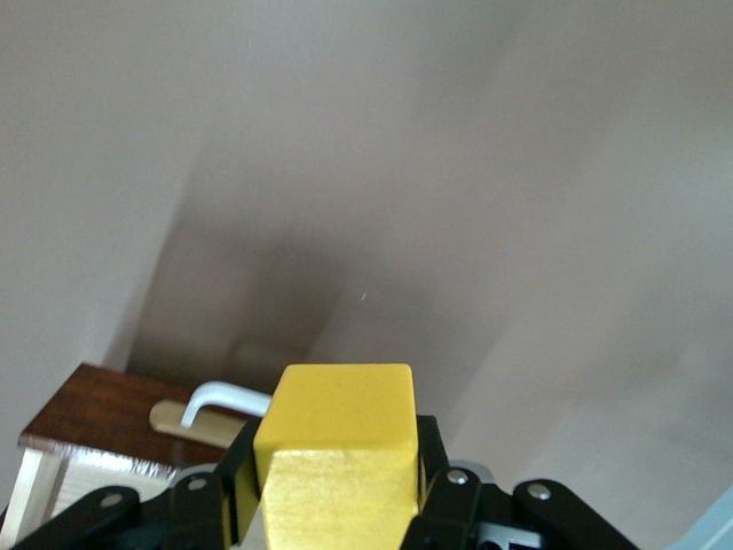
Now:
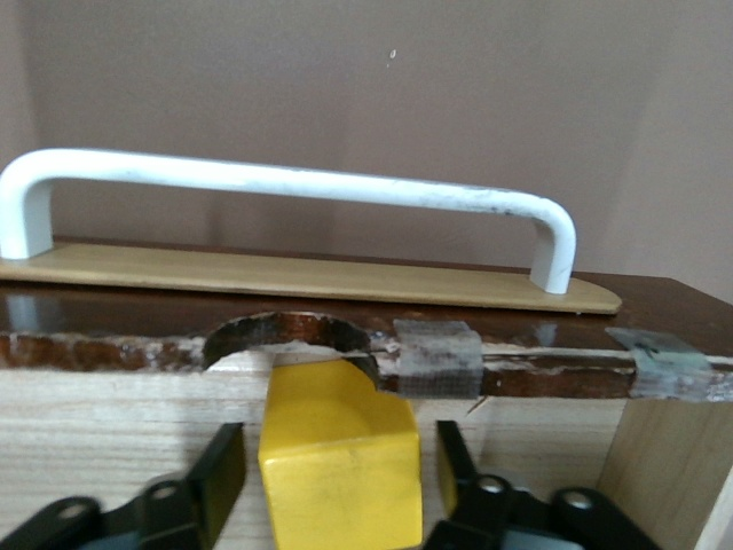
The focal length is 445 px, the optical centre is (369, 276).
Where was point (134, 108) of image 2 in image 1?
[211, 283]
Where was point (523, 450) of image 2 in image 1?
hidden
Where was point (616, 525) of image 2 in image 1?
on the gripper
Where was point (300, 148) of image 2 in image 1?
[296, 325]
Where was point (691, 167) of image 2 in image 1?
[503, 384]
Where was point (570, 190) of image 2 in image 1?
[437, 380]
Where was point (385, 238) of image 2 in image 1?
hidden
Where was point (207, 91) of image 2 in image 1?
[256, 286]
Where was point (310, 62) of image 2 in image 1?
[316, 288]
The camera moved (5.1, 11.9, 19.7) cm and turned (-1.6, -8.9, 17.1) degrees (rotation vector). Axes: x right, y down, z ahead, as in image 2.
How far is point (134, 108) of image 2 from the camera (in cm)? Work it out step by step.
In image 1: (211, 283)
Lens distortion: small
Without the rotation = (211, 283) rotated by (1.6, 8.9, -17.1) degrees = (291, 305)
Disparity in y = 305 - 108 = 197 px
Pixels from centre = 305 - 276 = 29 px
Depth = (focal length · move down - pixels from centre · move ahead) / disparity = (445 · 11.9 - 29 · 19.7) / 197 = (5295.5 - 571.3) / 197 = 4724.2 / 197 = 24.0 cm
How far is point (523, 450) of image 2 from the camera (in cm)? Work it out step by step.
In image 1: hidden, so can't triangulate
Depth by eye ≈ 20.1 cm
